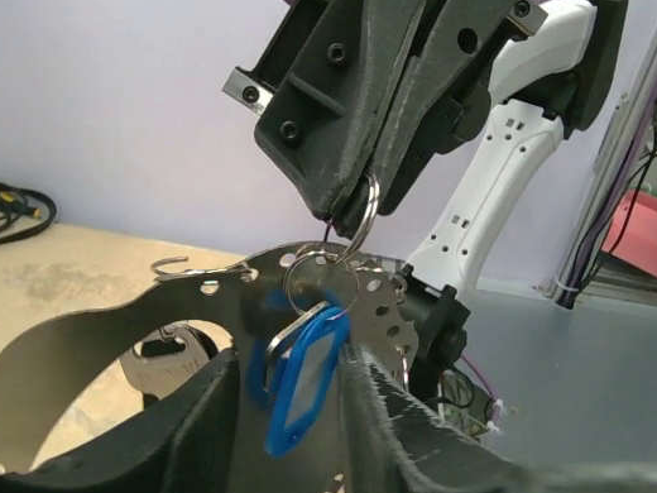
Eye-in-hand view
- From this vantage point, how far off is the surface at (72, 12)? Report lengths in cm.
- It's about 72.3cm away.
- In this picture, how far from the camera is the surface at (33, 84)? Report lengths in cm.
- The depth is 77.4cm.
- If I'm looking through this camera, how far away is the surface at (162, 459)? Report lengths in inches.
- Roughly 3.0in.
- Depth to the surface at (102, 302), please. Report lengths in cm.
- Roughly 66.5cm from the viewpoint.
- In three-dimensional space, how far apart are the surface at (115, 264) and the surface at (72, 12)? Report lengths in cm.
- Around 34.0cm.
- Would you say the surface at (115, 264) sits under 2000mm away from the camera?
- Yes
